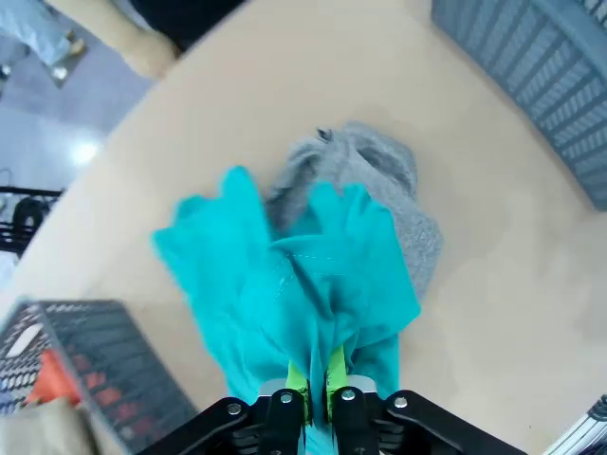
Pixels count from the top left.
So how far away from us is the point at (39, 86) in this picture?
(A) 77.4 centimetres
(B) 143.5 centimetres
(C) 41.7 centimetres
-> (B) 143.5 centimetres
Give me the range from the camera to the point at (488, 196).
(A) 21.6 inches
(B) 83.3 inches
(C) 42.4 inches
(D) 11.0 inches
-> (D) 11.0 inches
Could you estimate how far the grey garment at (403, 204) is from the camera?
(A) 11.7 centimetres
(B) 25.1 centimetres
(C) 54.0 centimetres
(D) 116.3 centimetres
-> (B) 25.1 centimetres
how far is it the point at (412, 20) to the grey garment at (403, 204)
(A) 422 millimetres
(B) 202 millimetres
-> (B) 202 millimetres
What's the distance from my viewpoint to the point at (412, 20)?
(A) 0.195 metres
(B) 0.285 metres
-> (B) 0.285 metres
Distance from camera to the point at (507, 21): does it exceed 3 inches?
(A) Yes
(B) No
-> (A) Yes
